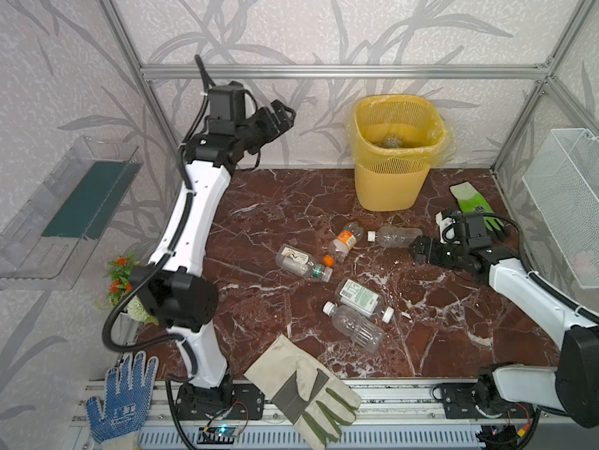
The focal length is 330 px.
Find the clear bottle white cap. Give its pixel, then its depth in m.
(393, 141), 1.072 m
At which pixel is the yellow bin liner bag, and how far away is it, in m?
(404, 125), 1.098 m
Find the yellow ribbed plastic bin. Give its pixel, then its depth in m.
(396, 138), 1.080 m
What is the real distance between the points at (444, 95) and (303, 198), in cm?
57.8
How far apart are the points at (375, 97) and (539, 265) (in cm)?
74.2
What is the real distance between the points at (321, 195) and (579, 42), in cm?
85.7
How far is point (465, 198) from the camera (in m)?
1.142
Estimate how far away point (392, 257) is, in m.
1.002
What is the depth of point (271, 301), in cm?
91.2
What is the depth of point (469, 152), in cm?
125.0
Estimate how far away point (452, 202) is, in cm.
115.0
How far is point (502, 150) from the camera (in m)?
1.217
